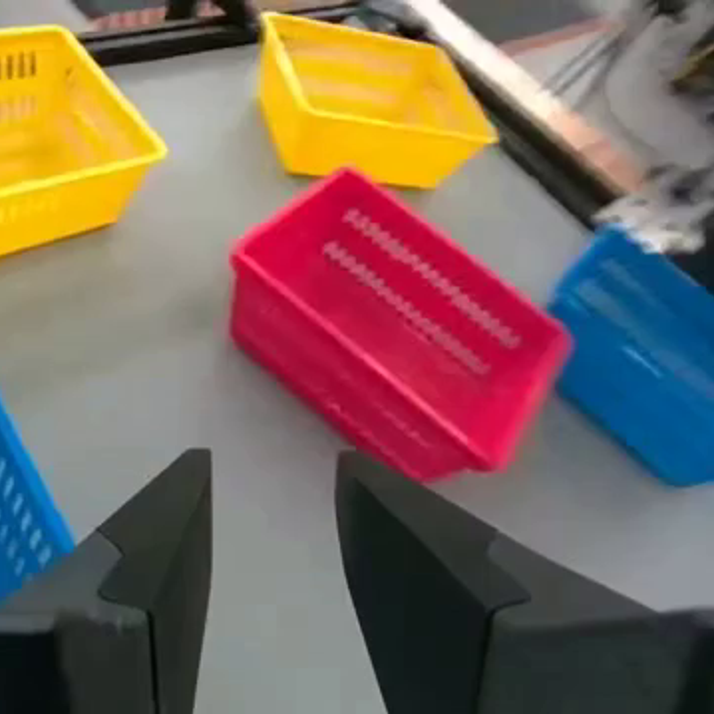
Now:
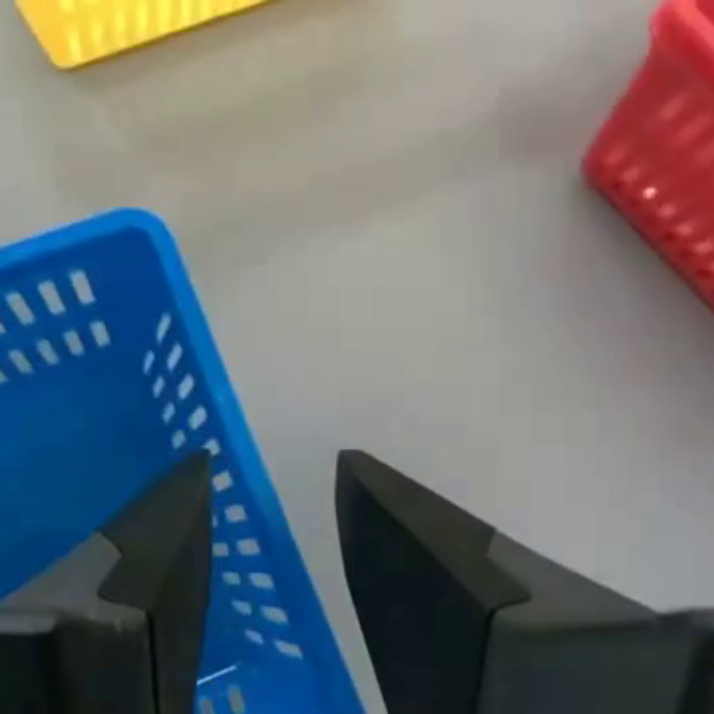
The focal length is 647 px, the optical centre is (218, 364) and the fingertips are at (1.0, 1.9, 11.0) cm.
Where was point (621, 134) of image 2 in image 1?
[244, 320]
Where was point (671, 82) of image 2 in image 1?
[255, 292]
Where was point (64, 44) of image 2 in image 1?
out of view
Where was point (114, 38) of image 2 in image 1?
out of view
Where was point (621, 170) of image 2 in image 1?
[253, 339]
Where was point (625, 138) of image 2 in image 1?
[247, 322]
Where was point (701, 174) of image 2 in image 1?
[288, 341]
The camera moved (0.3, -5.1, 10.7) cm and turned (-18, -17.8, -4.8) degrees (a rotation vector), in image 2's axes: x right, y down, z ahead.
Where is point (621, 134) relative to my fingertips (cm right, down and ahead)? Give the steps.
In image 1: (244, 320)
Lens distortion: small
Corrected for the turn = (244, 320) rotated by (18, 17.8, 4.8) degrees = (481, 104)
Parallax in x = 481 - 621 = -140 px
Pixels from centre = 481 - 218 = 263 px
Depth = (focal length * move right - pixels from centre * move ahead) / parallax = (647 * 0.3 - 263 * 10.7) / (-140) = (194.1 - 2814.1) / (-140) = -2620 / (-140) = 18.7 cm
Right of the camera ≈ 11.8 cm
Down from the camera ≈ -6.7 cm
Offset = (right, down, depth) - fingertips = (11.8, -6.7, 18.7) - (1.0, 1.9, 11.0) = (10.8, -8.6, 7.7) cm
If I closed now, would that point be between the fingertips? no
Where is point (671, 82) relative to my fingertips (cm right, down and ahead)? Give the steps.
In image 1: (255, 292)
Lens distortion: small
Corrected for the turn = (255, 292) rotated by (18, 17.8, 4.8) degrees = (500, 69)
Parallax in x = 500 - 671 = -171 px
Pixels from centre = 500 - 218 = 282 px
Depth = (focal length * move right - pixels from centre * move ahead) / parallax = (647 * 0.3 - 282 * 10.7) / (-171) = (194.1 - 3017.4) / (-171) = -2823.3 / (-171) = 16.5 cm
Right of the camera ≈ 11.7 cm
Down from the camera ≈ -7.3 cm
Offset = (right, down, depth) - fingertips = (11.7, -7.3, 16.5) - (1.0, 1.9, 11.0) = (10.7, -9.2, 5.5) cm
If I closed now, would that point be between the fingertips? no
